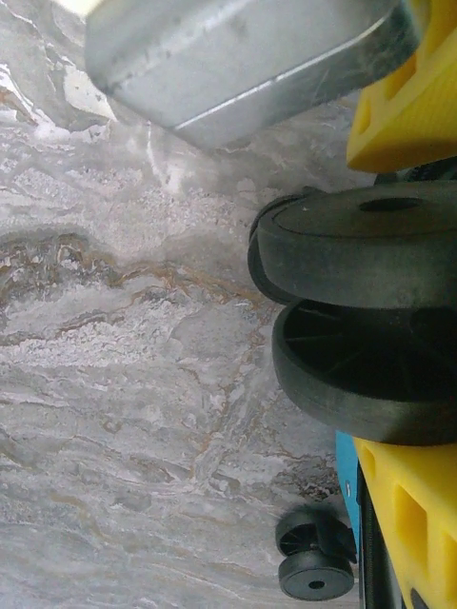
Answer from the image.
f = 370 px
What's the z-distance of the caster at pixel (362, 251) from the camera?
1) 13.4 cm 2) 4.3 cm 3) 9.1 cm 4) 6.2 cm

4) 6.2 cm

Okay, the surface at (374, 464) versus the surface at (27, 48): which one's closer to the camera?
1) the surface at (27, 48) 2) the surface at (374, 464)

2) the surface at (374, 464)

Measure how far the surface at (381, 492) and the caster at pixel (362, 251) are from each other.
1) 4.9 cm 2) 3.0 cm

1) 4.9 cm

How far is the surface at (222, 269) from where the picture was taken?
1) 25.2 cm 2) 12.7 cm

1) 25.2 cm

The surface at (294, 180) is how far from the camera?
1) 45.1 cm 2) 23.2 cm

2) 23.2 cm

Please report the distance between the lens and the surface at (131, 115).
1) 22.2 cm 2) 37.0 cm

1) 22.2 cm

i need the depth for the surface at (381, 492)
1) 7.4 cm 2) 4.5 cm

1) 7.4 cm

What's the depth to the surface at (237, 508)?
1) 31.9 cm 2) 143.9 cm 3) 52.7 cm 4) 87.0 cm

1) 31.9 cm

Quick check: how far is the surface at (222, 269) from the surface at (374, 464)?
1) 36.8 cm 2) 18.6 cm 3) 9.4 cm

2) 18.6 cm

